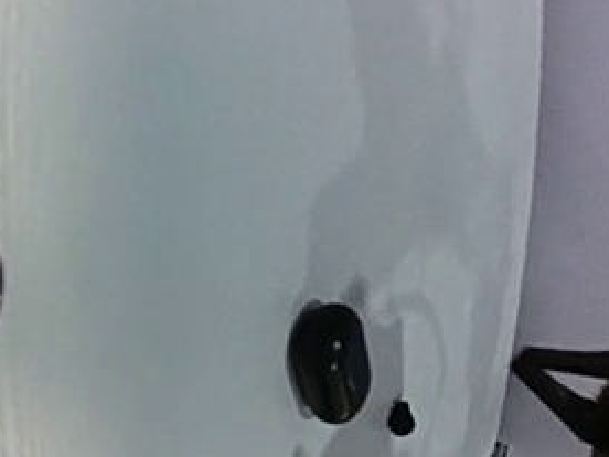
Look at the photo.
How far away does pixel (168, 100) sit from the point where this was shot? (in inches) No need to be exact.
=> Pixel (168, 100) sits about 9 inches away.
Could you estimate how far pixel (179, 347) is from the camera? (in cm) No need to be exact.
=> Pixel (179, 347) sits about 26 centimeters away.
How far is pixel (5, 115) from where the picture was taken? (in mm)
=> I'd say 174 millimeters.
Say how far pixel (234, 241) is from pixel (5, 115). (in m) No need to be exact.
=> That's roughly 0.12 meters.
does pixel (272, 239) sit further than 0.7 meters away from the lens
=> no
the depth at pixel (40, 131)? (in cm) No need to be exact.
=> It's roughly 19 centimeters from the lens.
